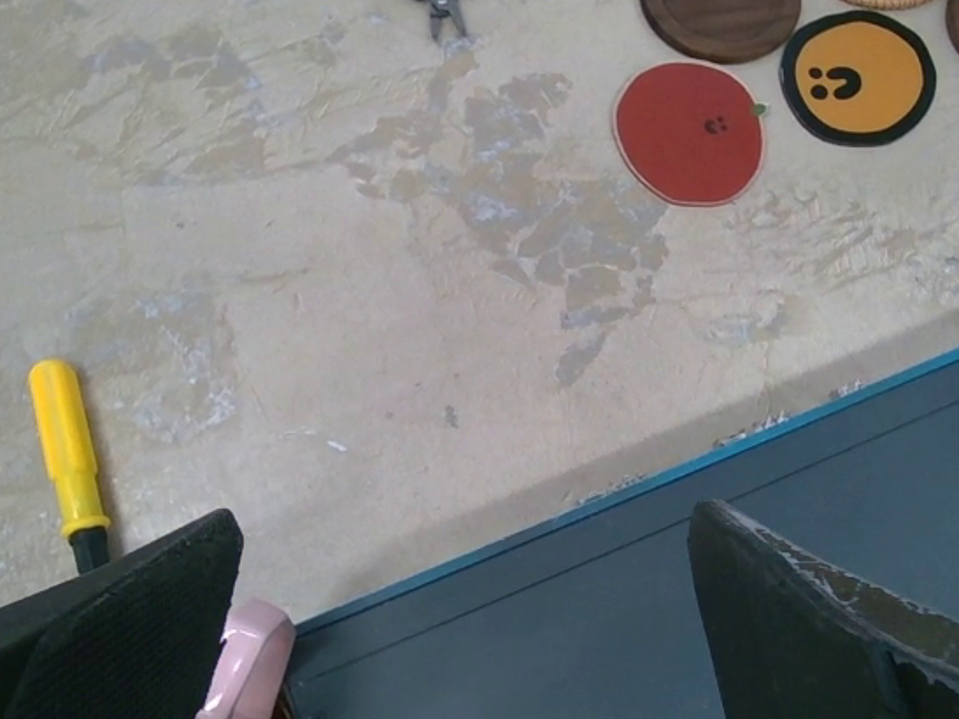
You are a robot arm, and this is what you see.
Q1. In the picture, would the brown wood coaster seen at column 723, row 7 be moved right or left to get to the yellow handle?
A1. left

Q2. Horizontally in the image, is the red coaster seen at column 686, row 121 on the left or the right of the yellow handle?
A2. right

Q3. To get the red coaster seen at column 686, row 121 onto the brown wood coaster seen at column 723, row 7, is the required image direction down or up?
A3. up

